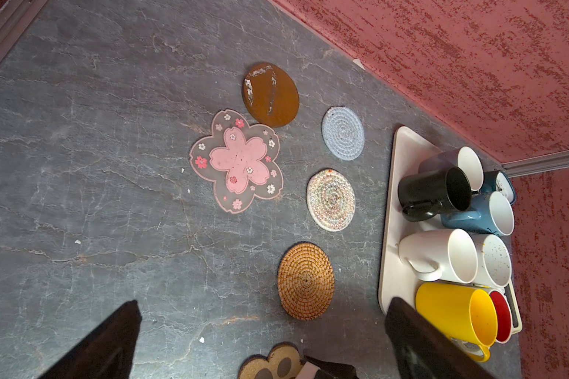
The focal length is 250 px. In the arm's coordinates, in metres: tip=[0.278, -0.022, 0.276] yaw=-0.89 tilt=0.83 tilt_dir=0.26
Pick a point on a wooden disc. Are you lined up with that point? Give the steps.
Wooden disc: at (271, 100)
Spot straight below the gripper: (177, 266)
Gap right in the picture: about 0.136 m
Gap up in the picture: about 0.252 m
Picture right, in the arm's axes = (cos(yaw), sin(yaw)) = (cos(-0.89), sin(-0.89)) = (0.629, -0.777)
Picture up, in the arm's axes = (-sin(yaw), cos(yaw)) = (0.777, 0.629)
Move = gap right * picture right + gap up * picture up = 0.136 * (0.629, -0.777) + 0.252 * (0.777, 0.629) = (0.281, 0.053) m
Target = tip + move = (0.278, -0.022) + (0.281, 0.053) = (0.559, 0.031) m
Length of the move = sqrt(0.281^2 + 0.053^2) = 0.286 m
Lined up (within 0.02 m)? 0.286 >= 0.02, so no
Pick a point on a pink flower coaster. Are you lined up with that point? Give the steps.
Pink flower coaster: at (232, 157)
Spot straight below the gripper: (177, 266)
Gap right in the picture: about 0.070 m
Gap up in the picture: about 0.149 m
Picture right, in the arm's axes = (cos(yaw), sin(yaw)) = (cos(-0.89), sin(-0.89)) = (0.629, -0.777)
Picture up, in the arm's axes = (-sin(yaw), cos(yaw)) = (0.777, 0.629)
Move = gap right * picture right + gap up * picture up = 0.070 * (0.629, -0.777) + 0.149 * (0.777, 0.629) = (0.160, 0.039) m
Target = tip + move = (0.278, -0.022) + (0.160, 0.039) = (0.438, 0.017) m
Length of the move = sqrt(0.160^2 + 0.039^2) = 0.165 m
Lined up (within 0.02 m)? 0.165 >= 0.02, so no
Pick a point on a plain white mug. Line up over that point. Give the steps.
Plain white mug: at (439, 254)
Spot straight below the gripper: (177, 266)
Gap right in the picture: about 0.403 m
Gap up in the picture: about 0.008 m
Picture right, in the arm's axes = (cos(yaw), sin(yaw)) = (cos(-0.89), sin(-0.89)) = (0.629, -0.777)
Picture up, in the arm's axes = (-sin(yaw), cos(yaw)) = (0.777, 0.629)
Move = gap right * picture right + gap up * picture up = 0.403 * (0.629, -0.777) + 0.008 * (0.777, 0.629) = (0.260, -0.308) m
Target = tip + move = (0.278, -0.022) + (0.260, -0.308) = (0.538, -0.330) m
Length of the move = sqrt(0.260^2 + (-0.308)^2) = 0.403 m
Already lined up (within 0.02 m)? 0.403 >= 0.02, so no
